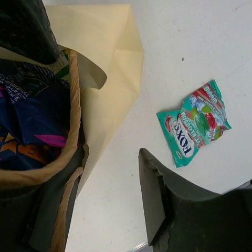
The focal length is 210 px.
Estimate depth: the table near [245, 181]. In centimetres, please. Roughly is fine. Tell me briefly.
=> I'd estimate 59 cm.
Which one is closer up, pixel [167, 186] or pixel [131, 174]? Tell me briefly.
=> Pixel [167, 186] is closer.
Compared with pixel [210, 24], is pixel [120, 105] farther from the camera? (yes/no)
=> no
